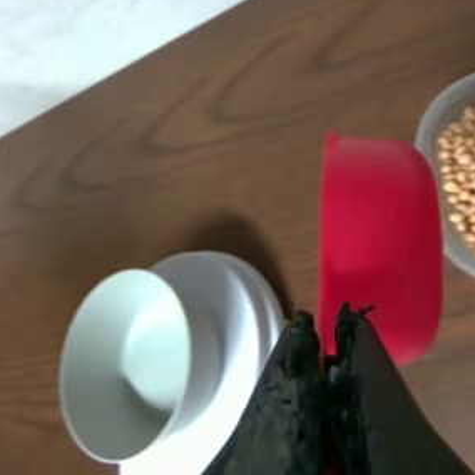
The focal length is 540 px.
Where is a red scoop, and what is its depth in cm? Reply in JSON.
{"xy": [382, 258], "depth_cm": 10.8}
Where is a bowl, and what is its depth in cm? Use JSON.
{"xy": [141, 355], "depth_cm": 40.4}
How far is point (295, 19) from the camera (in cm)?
48.6
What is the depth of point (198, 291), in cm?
39.0
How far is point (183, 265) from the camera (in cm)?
40.9
